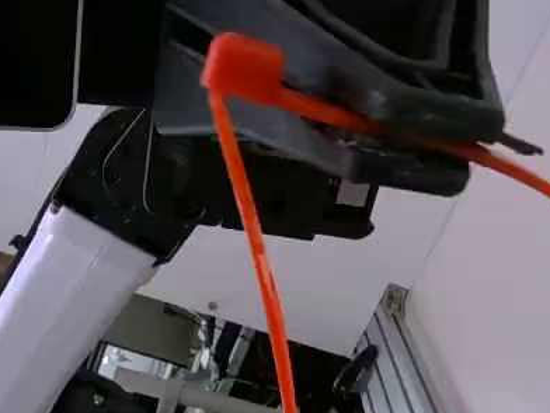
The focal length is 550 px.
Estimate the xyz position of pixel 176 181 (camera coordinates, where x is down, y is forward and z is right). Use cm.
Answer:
(-0.6, 13.7, -2.4)

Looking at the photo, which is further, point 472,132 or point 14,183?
point 14,183

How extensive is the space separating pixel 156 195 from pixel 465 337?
641mm

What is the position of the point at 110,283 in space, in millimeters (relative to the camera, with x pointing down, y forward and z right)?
(37, 268, -80)

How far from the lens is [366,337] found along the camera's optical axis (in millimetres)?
905

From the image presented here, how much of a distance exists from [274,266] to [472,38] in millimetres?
796

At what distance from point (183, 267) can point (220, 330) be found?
1159 mm

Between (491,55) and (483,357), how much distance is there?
420 millimetres

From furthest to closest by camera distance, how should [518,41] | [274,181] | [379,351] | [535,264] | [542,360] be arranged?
[379,351] > [518,41] > [535,264] > [542,360] > [274,181]

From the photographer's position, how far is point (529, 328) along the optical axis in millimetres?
580

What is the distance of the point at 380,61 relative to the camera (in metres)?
0.073

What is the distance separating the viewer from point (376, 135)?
0.064 meters

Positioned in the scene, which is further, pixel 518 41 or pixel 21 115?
pixel 518 41

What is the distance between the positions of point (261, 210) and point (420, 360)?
685 mm

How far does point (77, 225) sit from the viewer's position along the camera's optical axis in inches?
9.91

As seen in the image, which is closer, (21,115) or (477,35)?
(477,35)

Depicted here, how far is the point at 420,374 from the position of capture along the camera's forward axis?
0.733 metres

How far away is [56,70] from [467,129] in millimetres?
96

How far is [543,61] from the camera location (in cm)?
74.5

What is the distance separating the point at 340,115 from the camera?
0.066 metres

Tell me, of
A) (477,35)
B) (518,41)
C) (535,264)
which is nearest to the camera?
(477,35)

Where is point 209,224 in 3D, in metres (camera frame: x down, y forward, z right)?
(0.005, 0.144, -0.017)

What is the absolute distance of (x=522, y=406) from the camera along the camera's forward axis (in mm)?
545
